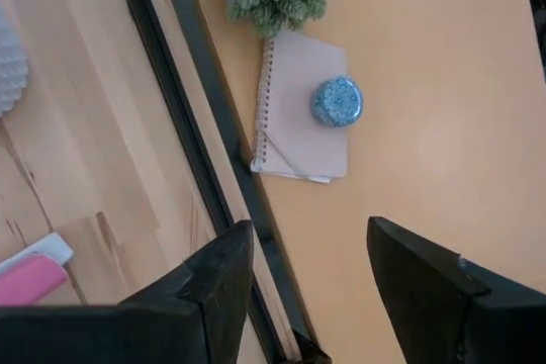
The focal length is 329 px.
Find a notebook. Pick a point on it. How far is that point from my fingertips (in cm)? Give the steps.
Where the fingertips would meet: pixel (311, 237), depth ≈ 10.9 cm
Notebook: pixel (303, 106), depth ≈ 42.2 cm
Ahead = object depth - fingertip depth = 42.2 - 10.9 = 31.3 cm
Right of the fingertips ≈ 2.1 cm
Down from the fingertips ≈ -11.5 cm
Total distance = sqrt(ahead^2 + right^2 + down^2) = sqrt(31.3^2 + 2.1^2 + (-11.5)^2) = 33.4 cm
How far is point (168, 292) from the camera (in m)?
0.06
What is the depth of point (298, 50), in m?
0.41
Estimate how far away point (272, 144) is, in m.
0.40
